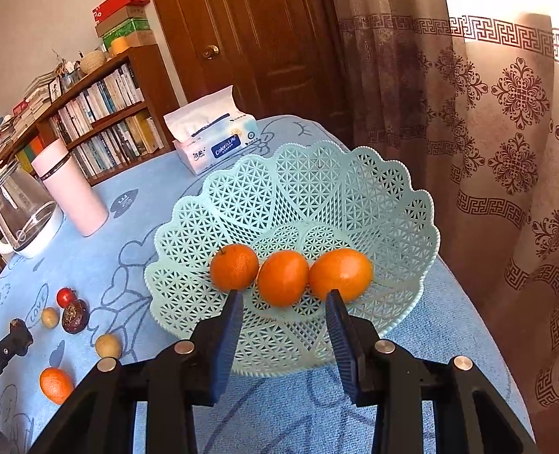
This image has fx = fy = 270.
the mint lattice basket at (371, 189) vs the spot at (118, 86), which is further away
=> The spot at (118, 86)
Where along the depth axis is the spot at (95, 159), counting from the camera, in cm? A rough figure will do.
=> 120 cm
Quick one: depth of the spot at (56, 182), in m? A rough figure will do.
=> 0.29 m
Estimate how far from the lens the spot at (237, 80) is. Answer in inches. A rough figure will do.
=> 43 in
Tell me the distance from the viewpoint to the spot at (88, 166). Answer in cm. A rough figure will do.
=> 122 cm
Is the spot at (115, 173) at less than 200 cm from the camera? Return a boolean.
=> True
